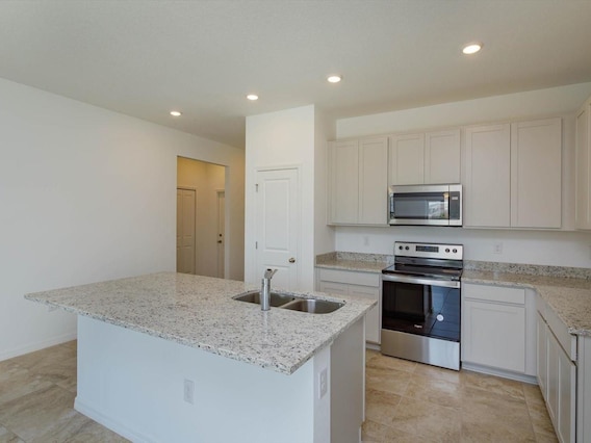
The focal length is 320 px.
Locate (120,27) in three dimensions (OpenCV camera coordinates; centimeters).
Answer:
(-117, -130, 220)

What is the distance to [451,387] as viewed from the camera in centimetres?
267

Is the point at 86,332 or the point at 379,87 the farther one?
the point at 379,87

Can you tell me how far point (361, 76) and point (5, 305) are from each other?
3.99 metres

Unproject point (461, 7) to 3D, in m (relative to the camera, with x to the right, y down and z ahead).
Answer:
(0.99, -1.27, 1.87)

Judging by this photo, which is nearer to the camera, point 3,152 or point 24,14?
point 24,14

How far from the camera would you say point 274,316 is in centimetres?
173

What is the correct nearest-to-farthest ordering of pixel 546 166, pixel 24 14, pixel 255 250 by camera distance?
1. pixel 24 14
2. pixel 546 166
3. pixel 255 250

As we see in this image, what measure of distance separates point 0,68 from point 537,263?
526cm

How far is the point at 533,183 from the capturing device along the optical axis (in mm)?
2817

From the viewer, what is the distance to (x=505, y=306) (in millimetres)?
2721

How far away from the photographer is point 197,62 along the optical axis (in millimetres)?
2664

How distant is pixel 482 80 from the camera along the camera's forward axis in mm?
2834

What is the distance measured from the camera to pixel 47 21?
2169mm

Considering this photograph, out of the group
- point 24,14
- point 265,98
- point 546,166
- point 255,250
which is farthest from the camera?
point 255,250

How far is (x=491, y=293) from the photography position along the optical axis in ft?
9.11

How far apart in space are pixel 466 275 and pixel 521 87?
1.87 m

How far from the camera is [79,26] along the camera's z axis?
2.21m

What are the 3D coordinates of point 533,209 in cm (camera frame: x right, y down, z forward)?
(216, -11, 282)

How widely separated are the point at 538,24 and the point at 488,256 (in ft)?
6.97

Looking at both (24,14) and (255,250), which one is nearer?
(24,14)

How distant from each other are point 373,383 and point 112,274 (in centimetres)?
326

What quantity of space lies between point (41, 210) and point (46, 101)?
1.13 m
